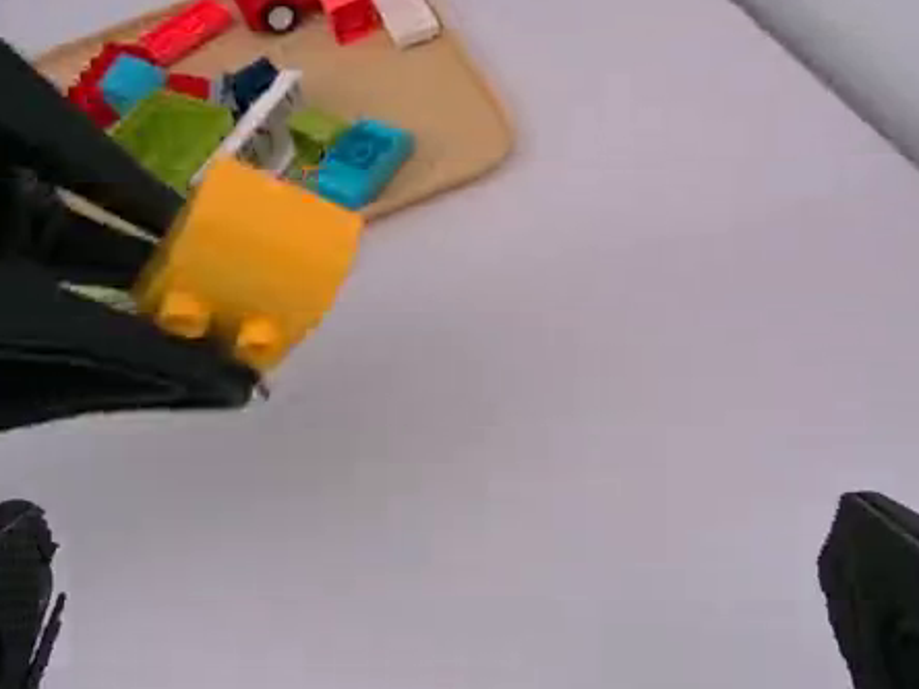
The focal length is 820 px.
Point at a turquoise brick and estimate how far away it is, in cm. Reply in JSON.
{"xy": [365, 160], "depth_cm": 46.9}
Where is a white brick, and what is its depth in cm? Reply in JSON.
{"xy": [400, 1], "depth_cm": 56.5}
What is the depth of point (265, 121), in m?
0.473
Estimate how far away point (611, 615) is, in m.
0.324
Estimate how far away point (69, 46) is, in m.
0.604
